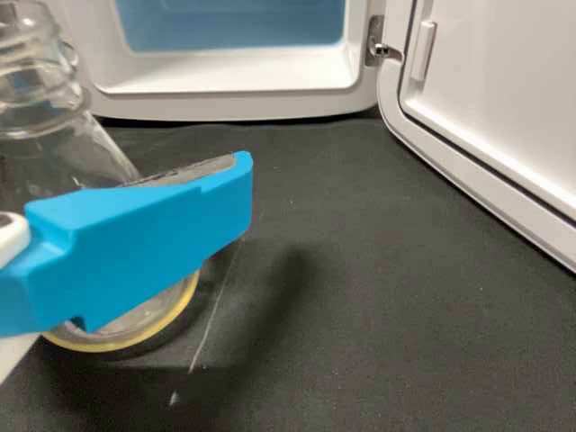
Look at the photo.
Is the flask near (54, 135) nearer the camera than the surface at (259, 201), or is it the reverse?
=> the flask near (54, 135)
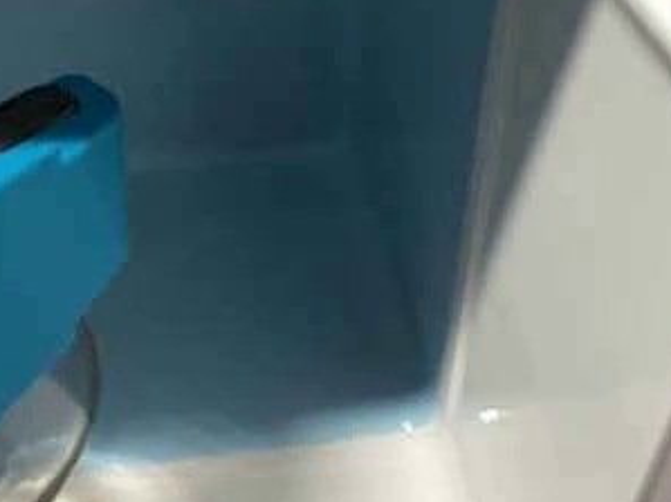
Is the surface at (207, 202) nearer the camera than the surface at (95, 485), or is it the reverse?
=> the surface at (95, 485)
